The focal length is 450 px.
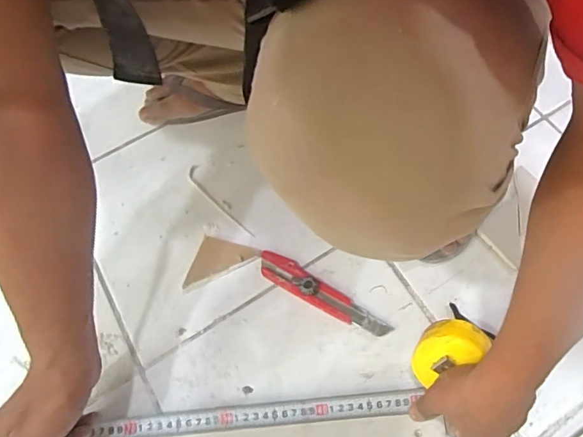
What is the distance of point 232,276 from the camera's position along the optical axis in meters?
0.56

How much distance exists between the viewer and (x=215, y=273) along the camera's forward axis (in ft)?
1.84

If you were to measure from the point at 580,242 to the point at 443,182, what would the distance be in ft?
0.38

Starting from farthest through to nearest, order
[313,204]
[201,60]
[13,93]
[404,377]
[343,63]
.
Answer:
[201,60] > [404,377] > [13,93] > [313,204] > [343,63]

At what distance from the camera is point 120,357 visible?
55.2cm

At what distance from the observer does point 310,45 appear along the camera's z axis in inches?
7.83

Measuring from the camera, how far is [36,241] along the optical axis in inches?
15.69

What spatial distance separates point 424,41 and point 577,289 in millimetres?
182

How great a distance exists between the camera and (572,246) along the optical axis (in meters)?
0.24

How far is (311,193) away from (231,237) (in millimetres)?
376

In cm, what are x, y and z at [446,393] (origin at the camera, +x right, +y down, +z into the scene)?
(13.8, 15.5, 38.0)

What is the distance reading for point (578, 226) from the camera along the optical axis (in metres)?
0.24

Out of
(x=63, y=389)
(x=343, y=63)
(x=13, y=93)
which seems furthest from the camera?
(x=63, y=389)

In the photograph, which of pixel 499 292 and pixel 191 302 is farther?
pixel 191 302

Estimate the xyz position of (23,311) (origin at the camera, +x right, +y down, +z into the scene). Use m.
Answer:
(-0.210, 0.076, 0.417)

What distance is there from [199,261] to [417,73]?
17.17 inches

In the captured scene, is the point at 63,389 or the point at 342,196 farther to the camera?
the point at 63,389

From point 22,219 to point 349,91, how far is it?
0.989ft

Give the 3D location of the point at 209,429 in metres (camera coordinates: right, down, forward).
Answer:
(-0.078, 0.215, 0.485)

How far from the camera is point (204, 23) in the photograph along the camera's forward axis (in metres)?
0.44

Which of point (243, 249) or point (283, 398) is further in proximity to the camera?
point (243, 249)

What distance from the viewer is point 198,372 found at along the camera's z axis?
52.3 cm

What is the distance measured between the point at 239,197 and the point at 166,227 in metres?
0.10
